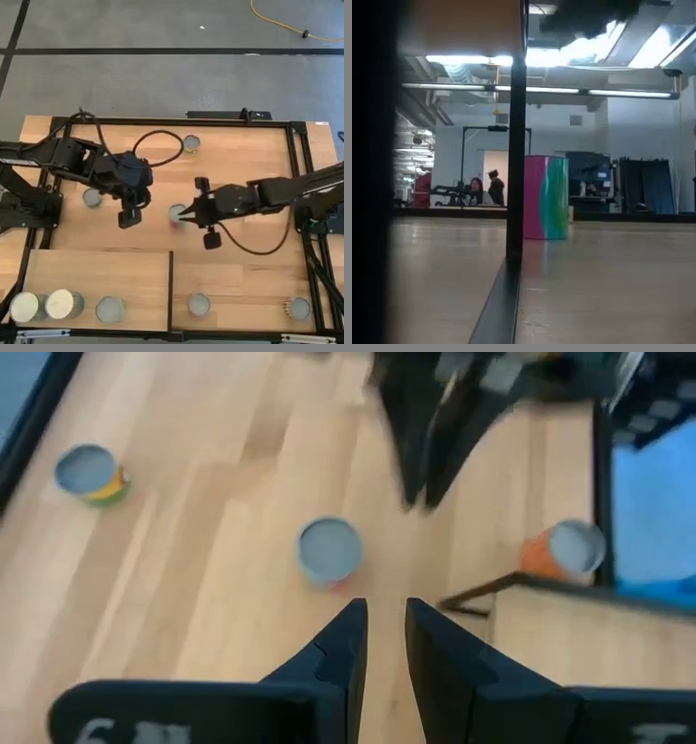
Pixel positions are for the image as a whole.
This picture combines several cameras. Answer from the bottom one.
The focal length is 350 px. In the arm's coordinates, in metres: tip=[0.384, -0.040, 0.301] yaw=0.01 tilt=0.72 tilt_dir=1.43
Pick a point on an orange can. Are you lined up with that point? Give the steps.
Orange can: at (565, 548)
Where the gripper would land if lowered straight down: (326, 665)
Offset right in the picture: about 0.262 m
Offset up in the picture: about 0.121 m
Picture right, in the arm's axes = (cos(yaw), sin(yaw)) = (cos(0.01), sin(0.01)) = (1.000, 0.010)
Picture up, in the arm's axes = (-sin(yaw), cos(yaw)) = (-0.010, 1.000)
Move = offset right * picture right + offset up * picture up = 0.262 * (1.000, 0.010) + 0.121 * (-0.010, 1.000) = (0.261, 0.124) m
Goal = tip + move = (0.384, -0.040) + (0.261, 0.124) = (0.645, 0.084) m
Distance to move = sqrt(0.261^2 + 0.124^2) = 0.289 m
Lined up (within 0.02 m)? 0.289 >= 0.02, so no
